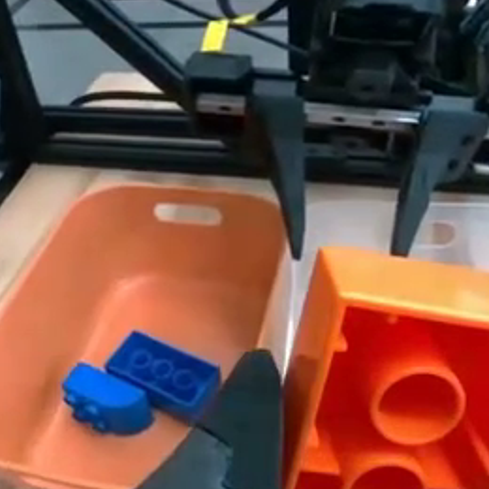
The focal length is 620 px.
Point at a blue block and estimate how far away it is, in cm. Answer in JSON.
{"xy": [110, 407], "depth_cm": 34.4}
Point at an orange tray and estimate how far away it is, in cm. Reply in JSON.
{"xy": [157, 262], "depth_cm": 44.5}
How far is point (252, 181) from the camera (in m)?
0.535
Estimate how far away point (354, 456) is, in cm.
8.5
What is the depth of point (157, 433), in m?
0.363
